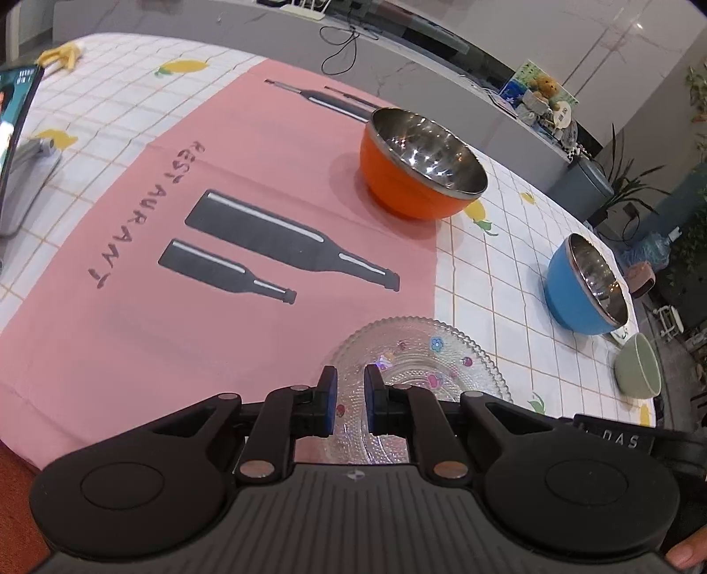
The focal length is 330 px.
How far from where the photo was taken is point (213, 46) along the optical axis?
0.38 metres

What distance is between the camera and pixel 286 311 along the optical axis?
21.0 cm

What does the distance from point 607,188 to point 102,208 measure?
1.71 m

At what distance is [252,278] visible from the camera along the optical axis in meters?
0.21

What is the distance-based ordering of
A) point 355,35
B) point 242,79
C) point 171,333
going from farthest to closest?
point 355,35 → point 242,79 → point 171,333

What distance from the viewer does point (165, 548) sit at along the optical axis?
0.03m

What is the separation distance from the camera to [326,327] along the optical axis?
215 mm

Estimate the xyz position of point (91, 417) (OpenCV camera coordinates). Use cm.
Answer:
(-14.3, 6.6, 12.7)

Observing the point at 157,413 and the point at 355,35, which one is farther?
the point at 355,35

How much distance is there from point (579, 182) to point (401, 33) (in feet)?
3.60

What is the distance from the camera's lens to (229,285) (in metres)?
0.20

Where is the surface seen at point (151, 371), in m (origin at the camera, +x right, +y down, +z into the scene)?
(-0.114, 0.043, 0.156)

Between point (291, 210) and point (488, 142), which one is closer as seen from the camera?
point (291, 210)

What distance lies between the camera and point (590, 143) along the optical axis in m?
1.38

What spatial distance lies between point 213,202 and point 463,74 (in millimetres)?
1606

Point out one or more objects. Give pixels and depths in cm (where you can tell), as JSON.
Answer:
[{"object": "pale green bowl", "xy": [639, 373]}, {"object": "stand", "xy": [26, 175]}, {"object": "orange steel-lined bowl", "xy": [420, 170]}, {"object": "pink mat", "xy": [177, 247], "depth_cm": 20.0}, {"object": "clear glass plate", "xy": [420, 353]}, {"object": "blue steel-lined bowl", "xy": [588, 287], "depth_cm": 26.9}]

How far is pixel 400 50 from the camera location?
113.1 cm

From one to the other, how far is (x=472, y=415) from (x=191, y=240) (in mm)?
204
